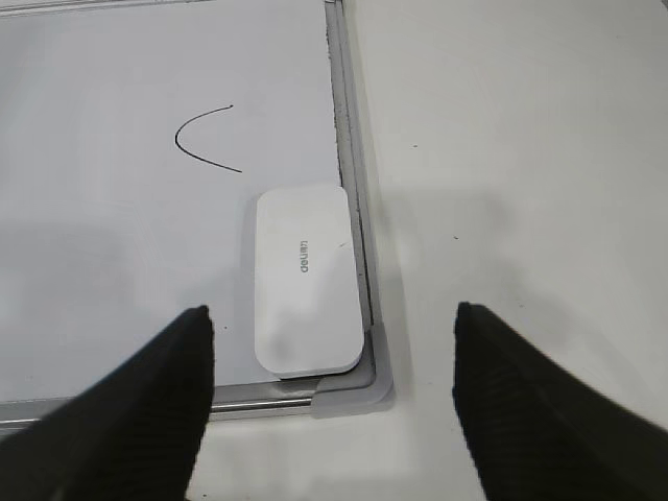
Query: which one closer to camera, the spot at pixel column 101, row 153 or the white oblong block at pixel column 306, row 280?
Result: the white oblong block at pixel column 306, row 280
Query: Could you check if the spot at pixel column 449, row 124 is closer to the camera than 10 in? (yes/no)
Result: no
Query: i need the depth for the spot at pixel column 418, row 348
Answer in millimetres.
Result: approx. 330 mm
